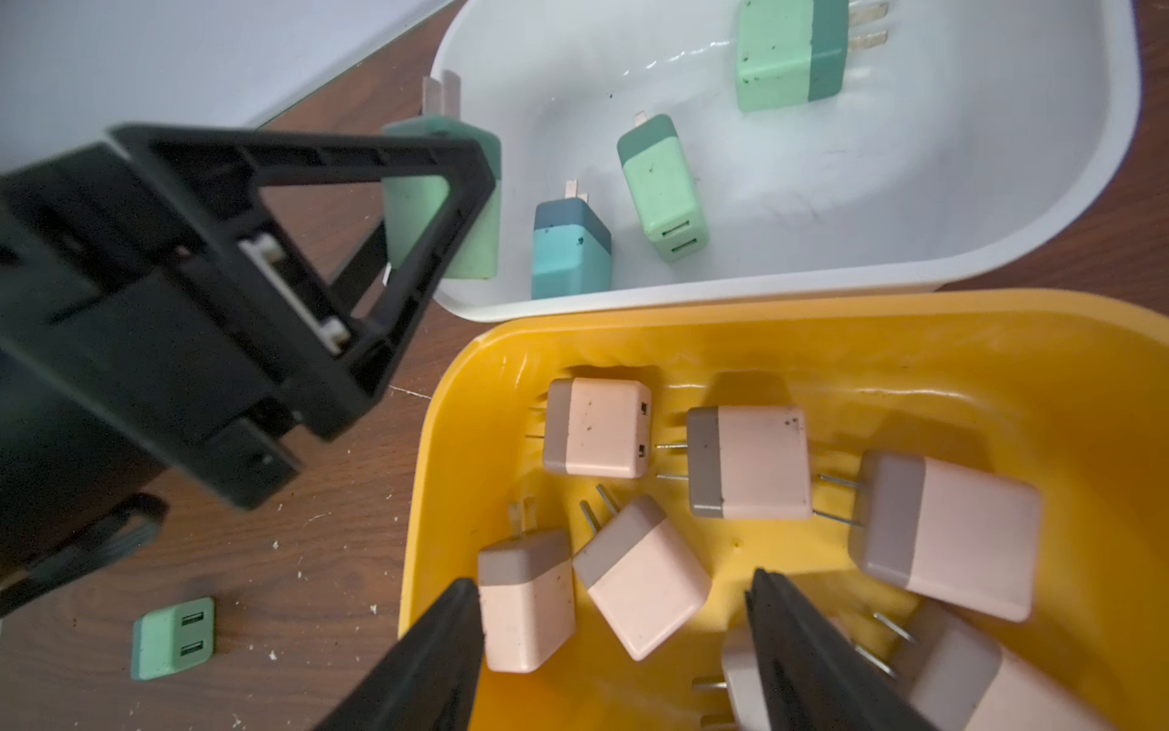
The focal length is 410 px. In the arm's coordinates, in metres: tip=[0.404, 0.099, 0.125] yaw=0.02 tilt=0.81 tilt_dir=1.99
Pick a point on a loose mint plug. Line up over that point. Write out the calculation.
Loose mint plug: pixel (173, 640)
Spot straight below the gripper: (677, 556)
Gap right in the image: about -0.364 m
Gap up in the image: about -0.076 m
Image right, in the arm's axes = (cos(yaw), sin(yaw)) = (cos(0.02), sin(0.02)) = (1.000, 0.020)
Image up, in the arm's axes = (-sin(yaw), cos(yaw)) = (-0.020, 1.000)
Move = gap right * image right + gap up * image up = -0.364 * (1.000, 0.020) + (-0.076) * (-0.020, 1.000) = (-0.362, -0.083) m
New position = tip + move = (0.404, 0.099) + (-0.362, -0.083) = (0.042, 0.016) m
Length of the move = sqrt((-0.362)^2 + (-0.083)^2) = 0.371 m
Lined up before the move (within 0.02 m)? 0.371 >= 0.02, so no
